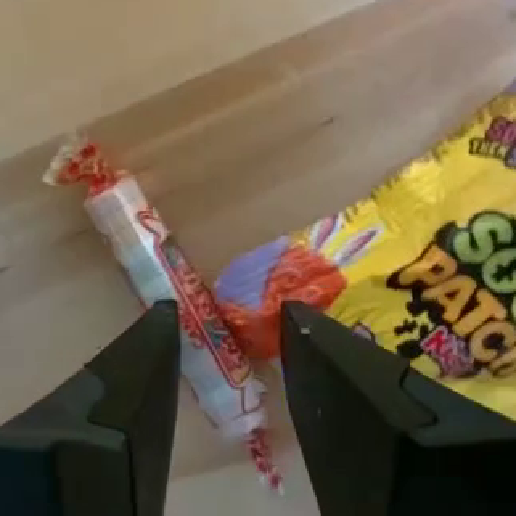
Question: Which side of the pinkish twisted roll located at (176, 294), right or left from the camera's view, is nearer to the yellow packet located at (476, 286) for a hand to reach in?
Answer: right

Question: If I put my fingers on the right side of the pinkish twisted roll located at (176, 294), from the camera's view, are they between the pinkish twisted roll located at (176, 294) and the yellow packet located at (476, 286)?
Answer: yes

